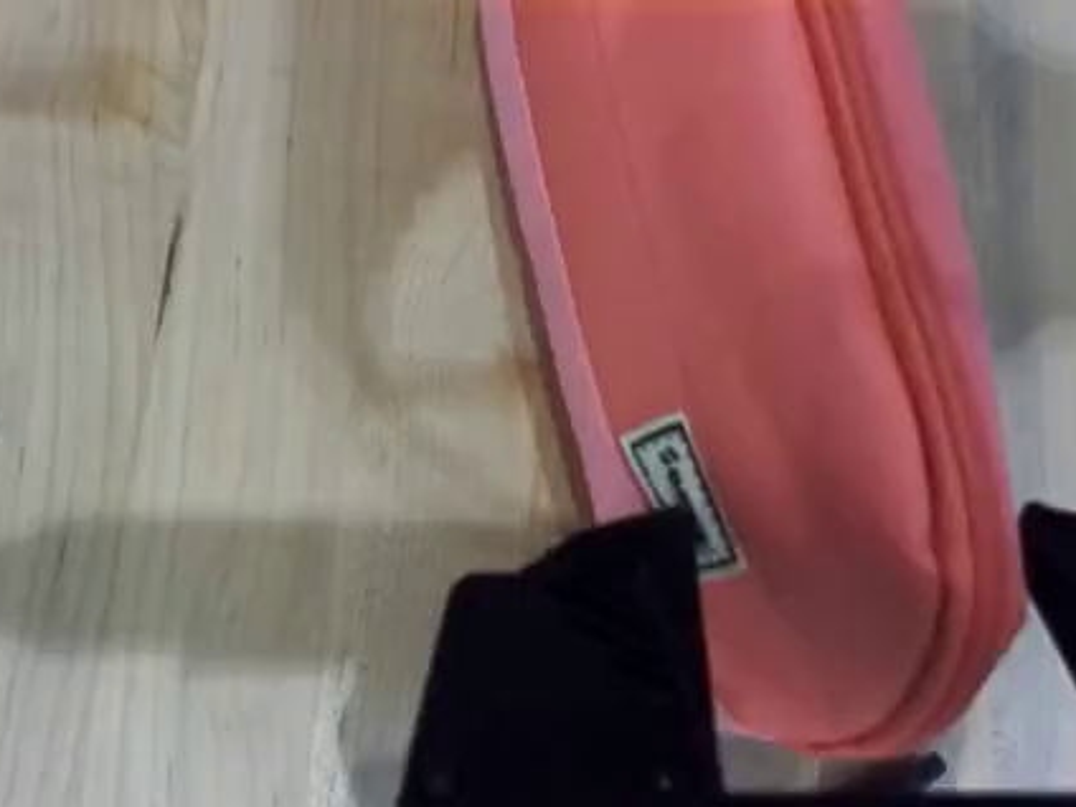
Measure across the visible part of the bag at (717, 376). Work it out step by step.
True span ~ 9.7 cm
Edges: (566, 410), (983, 317)
Span in the image = sqrt((983 - 566)**2 + (410 - 317)**2) = 427 px
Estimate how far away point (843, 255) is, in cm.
17.0
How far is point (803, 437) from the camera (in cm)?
17.4
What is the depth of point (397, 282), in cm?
23.6
